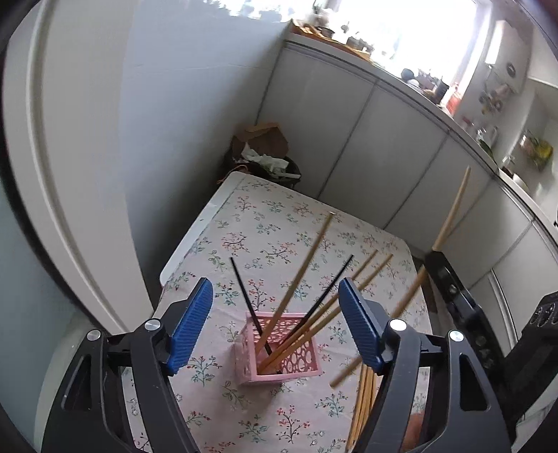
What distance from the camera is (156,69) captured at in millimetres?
218

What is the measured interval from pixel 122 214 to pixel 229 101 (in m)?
0.515

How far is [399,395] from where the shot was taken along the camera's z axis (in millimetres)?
41

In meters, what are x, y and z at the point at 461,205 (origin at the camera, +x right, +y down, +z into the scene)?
(0.970, -0.112, 0.868)

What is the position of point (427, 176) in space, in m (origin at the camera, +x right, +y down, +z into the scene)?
(0.699, -0.237, 0.845)

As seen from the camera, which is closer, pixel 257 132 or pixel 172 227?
pixel 172 227

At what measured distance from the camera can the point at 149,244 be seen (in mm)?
436

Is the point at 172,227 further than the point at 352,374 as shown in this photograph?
Yes

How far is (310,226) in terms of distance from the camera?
0.522 meters

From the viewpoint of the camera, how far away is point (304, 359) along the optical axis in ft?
0.724

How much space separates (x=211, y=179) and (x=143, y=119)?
438 millimetres

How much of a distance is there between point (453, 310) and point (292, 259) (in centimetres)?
33.8

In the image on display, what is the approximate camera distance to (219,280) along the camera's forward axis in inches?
13.36

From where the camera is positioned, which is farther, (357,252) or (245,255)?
(357,252)

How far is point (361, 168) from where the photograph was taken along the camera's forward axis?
91.4cm

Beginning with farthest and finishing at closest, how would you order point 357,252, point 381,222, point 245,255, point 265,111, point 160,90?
point 381,222 > point 265,111 > point 357,252 > point 245,255 > point 160,90

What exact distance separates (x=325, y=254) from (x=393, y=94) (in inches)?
28.52

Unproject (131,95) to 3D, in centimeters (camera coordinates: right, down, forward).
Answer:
(-19.7, -17.6, 20.5)

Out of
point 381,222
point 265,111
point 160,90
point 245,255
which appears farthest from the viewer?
point 381,222

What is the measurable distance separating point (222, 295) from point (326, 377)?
211 millimetres

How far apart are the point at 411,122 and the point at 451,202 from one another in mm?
483

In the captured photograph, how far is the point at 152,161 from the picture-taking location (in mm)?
338

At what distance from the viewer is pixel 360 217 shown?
106.9 cm
